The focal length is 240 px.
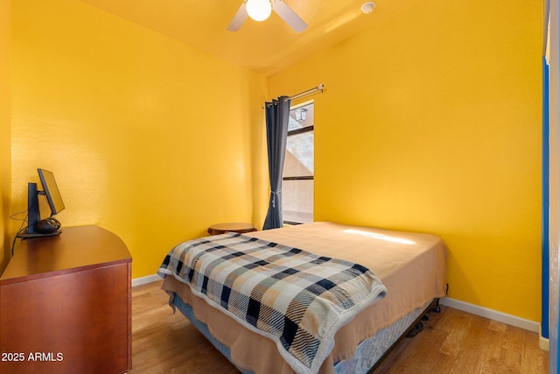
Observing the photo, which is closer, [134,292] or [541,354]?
[541,354]

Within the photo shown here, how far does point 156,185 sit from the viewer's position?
2.73m

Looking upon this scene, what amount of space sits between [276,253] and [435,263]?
1256 millimetres

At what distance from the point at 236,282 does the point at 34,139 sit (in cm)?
226

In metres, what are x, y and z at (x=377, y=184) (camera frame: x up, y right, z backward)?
(0.03, 1.04, -2.56)

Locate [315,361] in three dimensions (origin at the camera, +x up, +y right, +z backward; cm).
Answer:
(-60, 12, -83)

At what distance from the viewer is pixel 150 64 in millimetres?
2689

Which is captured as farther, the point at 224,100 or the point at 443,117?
the point at 224,100

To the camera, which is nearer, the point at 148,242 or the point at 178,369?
the point at 178,369

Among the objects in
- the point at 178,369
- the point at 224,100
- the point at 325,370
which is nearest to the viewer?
the point at 325,370

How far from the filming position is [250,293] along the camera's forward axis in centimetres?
112

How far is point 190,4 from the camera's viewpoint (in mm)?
2303

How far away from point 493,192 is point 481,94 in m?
0.79

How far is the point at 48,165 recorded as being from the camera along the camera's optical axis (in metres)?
2.12

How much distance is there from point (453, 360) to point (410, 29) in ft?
8.91

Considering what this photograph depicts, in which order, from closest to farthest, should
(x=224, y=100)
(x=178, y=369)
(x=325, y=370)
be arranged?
1. (x=325, y=370)
2. (x=178, y=369)
3. (x=224, y=100)

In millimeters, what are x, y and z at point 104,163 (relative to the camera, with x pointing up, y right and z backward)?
(236, -1755, -2404)

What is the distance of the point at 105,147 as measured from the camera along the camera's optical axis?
95.0 inches

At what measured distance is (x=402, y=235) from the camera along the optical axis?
213 centimetres

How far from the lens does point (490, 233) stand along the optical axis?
1.91 m

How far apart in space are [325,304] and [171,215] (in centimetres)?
241

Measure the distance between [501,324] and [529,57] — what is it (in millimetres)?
1991

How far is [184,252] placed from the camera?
167 cm
